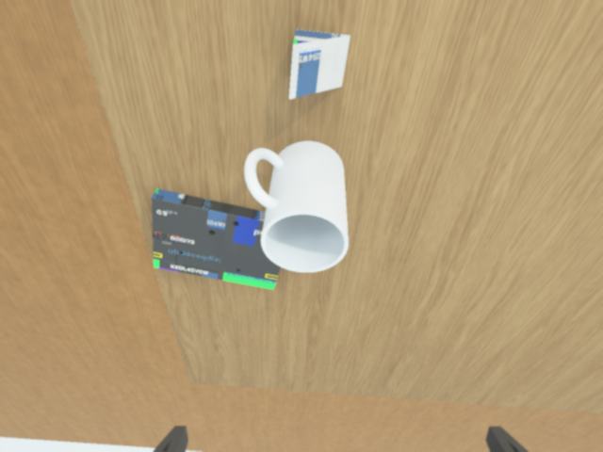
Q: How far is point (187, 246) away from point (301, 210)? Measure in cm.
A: 22.5
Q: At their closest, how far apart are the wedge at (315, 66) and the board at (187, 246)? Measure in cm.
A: 16.3
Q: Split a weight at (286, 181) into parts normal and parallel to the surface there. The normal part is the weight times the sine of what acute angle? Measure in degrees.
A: 0
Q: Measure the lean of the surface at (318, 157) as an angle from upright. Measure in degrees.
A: 0
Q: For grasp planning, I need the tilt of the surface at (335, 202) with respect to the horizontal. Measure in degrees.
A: 90
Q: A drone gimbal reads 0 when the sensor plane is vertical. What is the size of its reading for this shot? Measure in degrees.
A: 47
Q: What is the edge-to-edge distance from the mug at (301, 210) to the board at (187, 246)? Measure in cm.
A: 3.1
